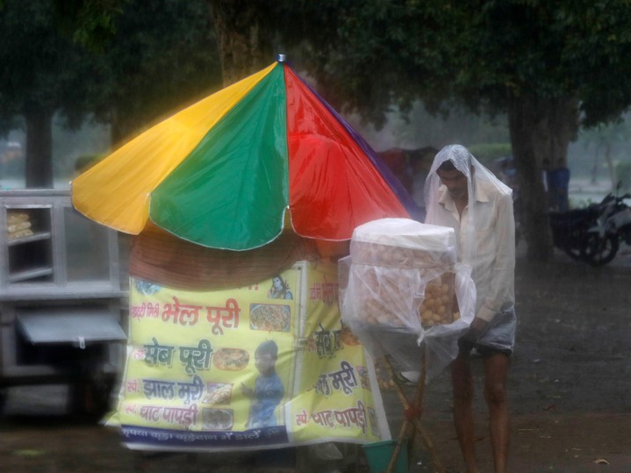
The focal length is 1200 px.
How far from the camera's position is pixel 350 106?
25301mm

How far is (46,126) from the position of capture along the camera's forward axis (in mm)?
35090

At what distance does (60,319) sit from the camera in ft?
26.3

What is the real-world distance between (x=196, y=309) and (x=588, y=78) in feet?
45.3

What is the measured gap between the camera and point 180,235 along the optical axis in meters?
6.41

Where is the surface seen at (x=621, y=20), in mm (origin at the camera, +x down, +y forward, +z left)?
(-3119, 17608, -4422)

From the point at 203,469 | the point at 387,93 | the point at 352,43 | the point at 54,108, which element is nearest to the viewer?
the point at 203,469

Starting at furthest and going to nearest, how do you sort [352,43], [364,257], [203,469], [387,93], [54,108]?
1. [54,108]
2. [387,93]
3. [352,43]
4. [203,469]
5. [364,257]

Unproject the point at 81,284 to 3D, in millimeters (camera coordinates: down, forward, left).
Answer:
(329, 8162, 1600)

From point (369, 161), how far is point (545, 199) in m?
16.5

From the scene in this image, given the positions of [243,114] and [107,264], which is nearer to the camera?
[243,114]

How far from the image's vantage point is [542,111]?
23272 millimetres

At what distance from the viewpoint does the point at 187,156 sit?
21.8ft

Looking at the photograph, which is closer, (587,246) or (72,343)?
(72,343)

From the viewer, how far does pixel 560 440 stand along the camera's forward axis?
796cm

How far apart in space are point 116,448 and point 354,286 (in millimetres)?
2572

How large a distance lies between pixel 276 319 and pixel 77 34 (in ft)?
16.9

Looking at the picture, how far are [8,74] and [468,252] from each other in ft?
84.3

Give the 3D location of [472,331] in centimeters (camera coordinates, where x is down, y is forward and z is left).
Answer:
(49, 620, -80)

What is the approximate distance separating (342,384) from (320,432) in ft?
1.19

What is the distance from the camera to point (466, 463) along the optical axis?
6.43m

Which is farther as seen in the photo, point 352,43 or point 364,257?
point 352,43

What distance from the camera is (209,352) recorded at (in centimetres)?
653
